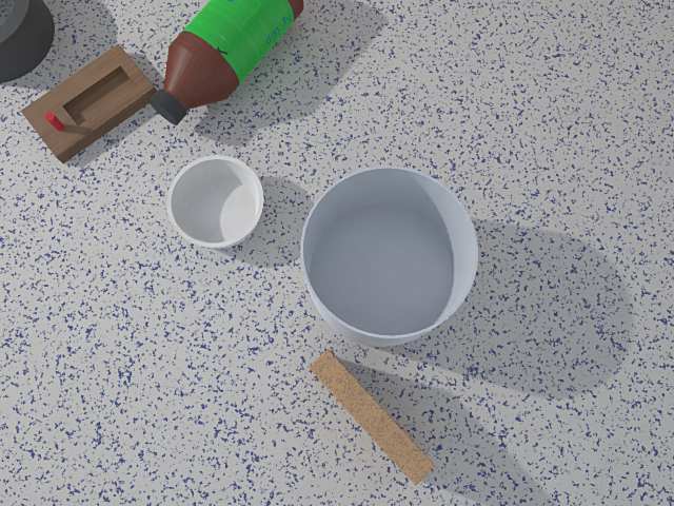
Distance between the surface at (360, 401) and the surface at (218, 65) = 29.1 cm
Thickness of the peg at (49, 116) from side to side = 0.7 cm
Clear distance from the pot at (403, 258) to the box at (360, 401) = 1.8 cm
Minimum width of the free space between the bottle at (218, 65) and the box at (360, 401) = 23.0 cm
